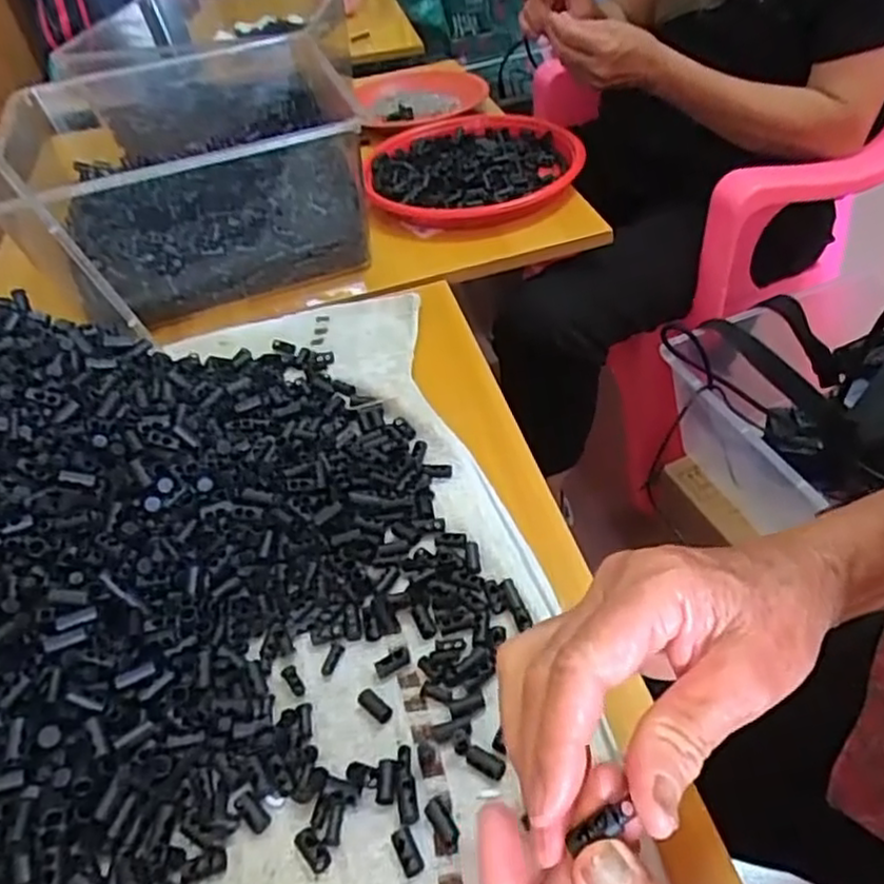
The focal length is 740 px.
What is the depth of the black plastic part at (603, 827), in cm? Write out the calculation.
Edge pixels: (565, 840), (634, 812)
Physical size ≈ 2.4 cm
Size in the image = √((634 - 565)² + (840 - 812)²) = 74 px
Depth = focal length × physical size / size in the image = 740 × 2.4 / 74 = 24.0 cm
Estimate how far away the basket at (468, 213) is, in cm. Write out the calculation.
Edge pixels: (364, 192), (586, 151)
Physical size ≈ 25.5 cm
Size in the image = √((586 - 364)² + (192 - 151)²) = 226 px
Depth = focal length × physical size / size in the image = 740 × 25.5 / 226 = 83.5 cm
